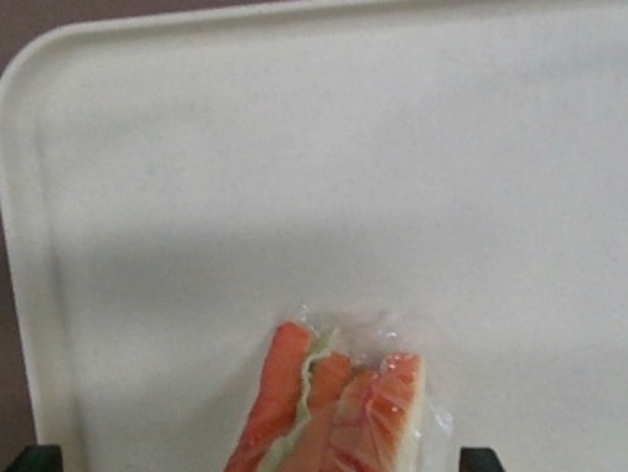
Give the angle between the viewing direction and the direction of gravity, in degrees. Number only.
7
